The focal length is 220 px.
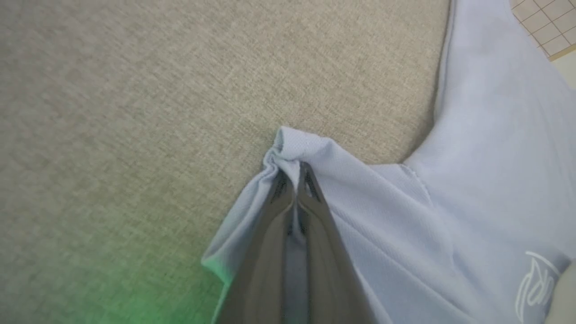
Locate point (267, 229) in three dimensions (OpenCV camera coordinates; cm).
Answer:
(-0.6, 2.4, 6.9)

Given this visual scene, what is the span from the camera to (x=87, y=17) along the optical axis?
0.083 meters

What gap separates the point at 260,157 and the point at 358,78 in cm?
6.8

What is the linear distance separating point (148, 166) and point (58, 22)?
6.9cm

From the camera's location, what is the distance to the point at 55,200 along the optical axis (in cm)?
6.9

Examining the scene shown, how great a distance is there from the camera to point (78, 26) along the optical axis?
8.1 centimetres

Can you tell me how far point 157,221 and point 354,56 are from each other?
11.8 centimetres

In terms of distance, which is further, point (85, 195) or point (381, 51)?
point (381, 51)

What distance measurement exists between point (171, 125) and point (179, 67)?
2.5cm

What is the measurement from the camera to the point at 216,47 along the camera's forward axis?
3.69 inches

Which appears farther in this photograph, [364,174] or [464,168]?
[464,168]

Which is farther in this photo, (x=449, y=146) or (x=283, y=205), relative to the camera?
(x=449, y=146)

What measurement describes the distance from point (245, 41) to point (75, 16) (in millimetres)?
67

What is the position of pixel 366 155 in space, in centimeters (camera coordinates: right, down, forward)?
(4.0, 0.0, 10.9)

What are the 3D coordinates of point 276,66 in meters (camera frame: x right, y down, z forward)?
(-0.005, -0.040, 0.099)

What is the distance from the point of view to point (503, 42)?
168 mm

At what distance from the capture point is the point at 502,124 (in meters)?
0.154

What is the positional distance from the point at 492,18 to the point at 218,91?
0.230 m

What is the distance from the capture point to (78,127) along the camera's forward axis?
0.074 meters

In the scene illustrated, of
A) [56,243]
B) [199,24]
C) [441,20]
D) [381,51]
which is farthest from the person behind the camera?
[441,20]

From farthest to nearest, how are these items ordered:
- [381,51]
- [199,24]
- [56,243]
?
1. [381,51]
2. [199,24]
3. [56,243]

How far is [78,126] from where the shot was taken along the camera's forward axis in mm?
74

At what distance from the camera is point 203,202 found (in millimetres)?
81
